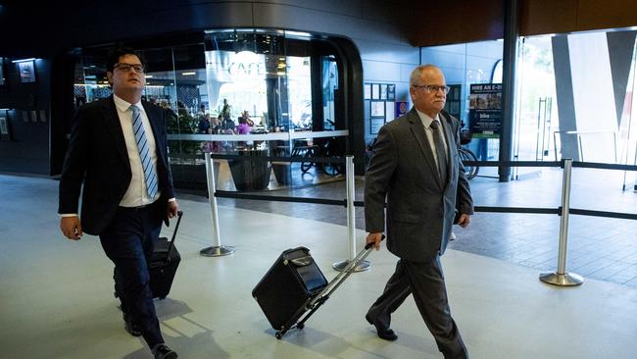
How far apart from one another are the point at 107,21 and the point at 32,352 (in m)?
8.18

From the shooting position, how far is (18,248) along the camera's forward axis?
5191mm

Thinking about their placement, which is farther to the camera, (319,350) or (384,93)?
(384,93)

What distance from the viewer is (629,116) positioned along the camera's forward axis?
9.24 metres

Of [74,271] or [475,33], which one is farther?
[475,33]

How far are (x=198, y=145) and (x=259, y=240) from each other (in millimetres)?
3914

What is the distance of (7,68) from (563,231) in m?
13.4

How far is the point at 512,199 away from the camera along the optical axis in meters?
7.34

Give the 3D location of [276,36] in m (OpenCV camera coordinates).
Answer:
(-0.74, -2.53, 8.09)

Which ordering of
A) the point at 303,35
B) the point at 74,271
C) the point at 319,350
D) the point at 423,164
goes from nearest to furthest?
the point at 423,164 < the point at 319,350 < the point at 74,271 < the point at 303,35

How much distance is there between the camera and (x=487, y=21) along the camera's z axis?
9.24 m

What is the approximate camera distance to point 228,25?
7.61 metres

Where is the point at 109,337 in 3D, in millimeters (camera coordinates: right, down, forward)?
(-1395, 1055, 3047)

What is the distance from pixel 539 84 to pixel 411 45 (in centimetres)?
299

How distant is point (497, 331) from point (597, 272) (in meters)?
1.68

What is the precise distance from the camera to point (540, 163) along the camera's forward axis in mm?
3852

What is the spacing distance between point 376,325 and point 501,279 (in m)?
1.51

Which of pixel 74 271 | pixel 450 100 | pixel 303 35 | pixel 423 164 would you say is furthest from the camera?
pixel 450 100

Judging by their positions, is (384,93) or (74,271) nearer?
(74,271)

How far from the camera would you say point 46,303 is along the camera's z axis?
12.0 feet

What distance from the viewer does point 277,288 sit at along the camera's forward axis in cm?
285

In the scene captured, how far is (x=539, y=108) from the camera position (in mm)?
10320

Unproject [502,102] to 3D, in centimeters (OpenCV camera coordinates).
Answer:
(364, -153, 906)
